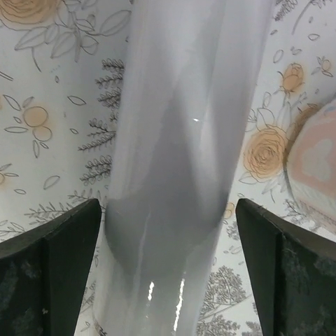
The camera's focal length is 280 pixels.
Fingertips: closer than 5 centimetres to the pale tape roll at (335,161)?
Nope.
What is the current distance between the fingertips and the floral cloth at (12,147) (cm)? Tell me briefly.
Estimated at 9.2 centimetres.
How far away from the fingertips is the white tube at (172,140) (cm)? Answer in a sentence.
I'd put it at 4.7 centimetres.
